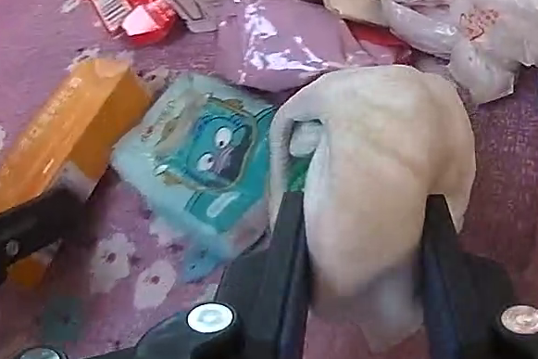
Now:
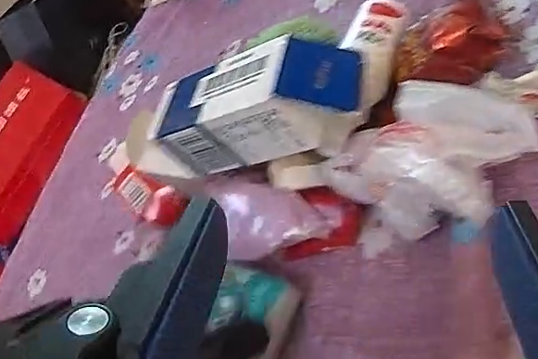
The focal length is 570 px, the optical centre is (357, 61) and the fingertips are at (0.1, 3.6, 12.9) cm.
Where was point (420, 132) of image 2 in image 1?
out of view
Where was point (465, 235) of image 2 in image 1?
out of view
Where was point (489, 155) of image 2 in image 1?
out of view
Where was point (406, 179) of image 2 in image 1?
[527, 12]
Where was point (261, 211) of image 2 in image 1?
[299, 33]
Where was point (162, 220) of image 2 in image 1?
[141, 38]
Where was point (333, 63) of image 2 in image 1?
out of view
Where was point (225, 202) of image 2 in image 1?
[249, 18]
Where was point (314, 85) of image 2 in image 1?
out of view
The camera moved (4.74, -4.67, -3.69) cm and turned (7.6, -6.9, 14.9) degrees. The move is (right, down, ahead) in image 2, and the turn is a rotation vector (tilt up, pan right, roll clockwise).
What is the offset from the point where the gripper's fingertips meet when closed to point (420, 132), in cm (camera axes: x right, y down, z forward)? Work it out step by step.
Same point in image 1: out of view, so can't triangulate
Depth ~ 19.5 cm
Right of the camera = (x - centre x) * depth / focal length = (420 - 357) * 19.5 / 570 = 2.2 cm
Down from the camera = (y - centre y) * depth / focal length = (132 - 61) * 19.5 / 570 = 2.4 cm
Offset = (right, down, depth) - fingertips = (2.2, 2.4, 19.5) - (0.1, 3.6, 12.9) = (2.1, -1.2, 6.6) cm
Would closing now pinch that exact spot? no
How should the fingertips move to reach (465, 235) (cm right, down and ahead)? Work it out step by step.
Same point in image 1: out of view, so can't triangulate
Depth ~ 19.5 cm
Right of the camera ~ 3.8 cm
Down from the camera ~ 6.2 cm
Offset = (right, down, depth) - fingertips = (3.8, 6.2, 19.5) - (0.1, 3.6, 12.9) = (3.7, 2.6, 6.6) cm
Would closing now pinch that exact spot? no
